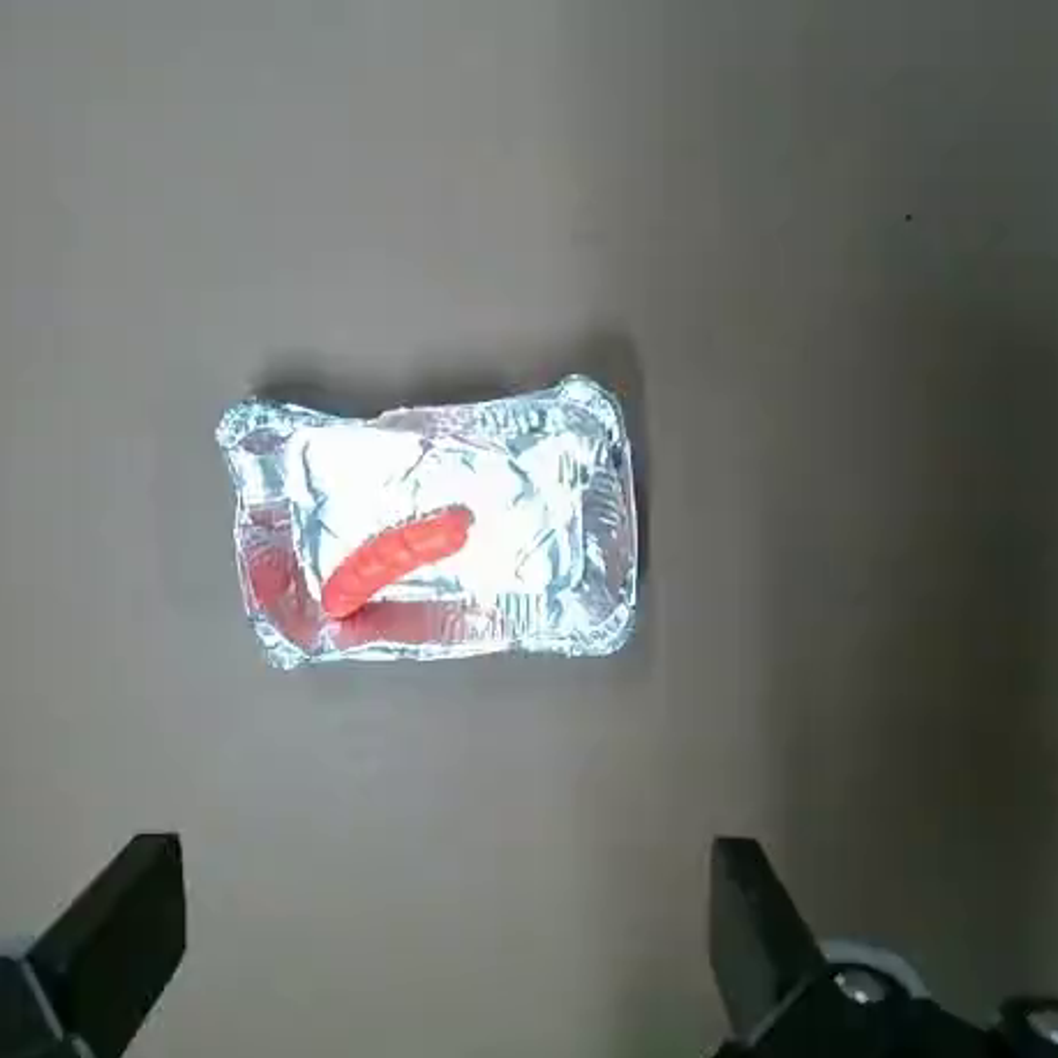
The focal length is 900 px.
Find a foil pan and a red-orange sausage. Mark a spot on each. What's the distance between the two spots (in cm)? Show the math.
Foil pan: at (530, 467), depth ≈ 52.0 cm
Red-orange sausage: at (382, 560), depth ≈ 53.2 cm
Gap across the image ≈ 10.2 cm
Depth gap = 53.2 − 52.0 = 1.2 cm
Distance = √(gap across the image² + depth gap²) = √(10.2² + 1.2²) = 10.3 cm
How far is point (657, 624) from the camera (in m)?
0.55
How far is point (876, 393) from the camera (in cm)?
51.9
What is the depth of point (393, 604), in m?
0.55
